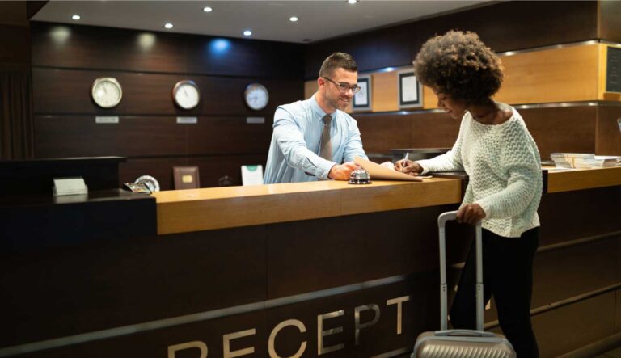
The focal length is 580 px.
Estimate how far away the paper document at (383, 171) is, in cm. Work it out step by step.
Endpoints: (354, 159), (420, 181)
True size ≈ 28.3 cm
Apparent size = √((420 − 354)² + (181 − 159)²) = 70 px
Distance = focal length × true size ÷ apparent size = 580 × 28.3 ÷ 70 = 234.5 cm
